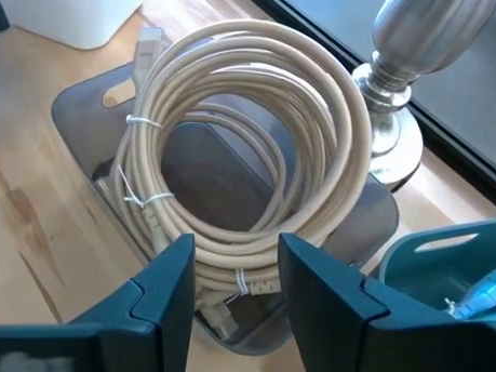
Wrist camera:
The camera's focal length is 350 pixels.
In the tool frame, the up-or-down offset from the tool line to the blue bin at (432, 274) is 4 inches down.
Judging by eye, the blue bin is 10 inches from the camera.
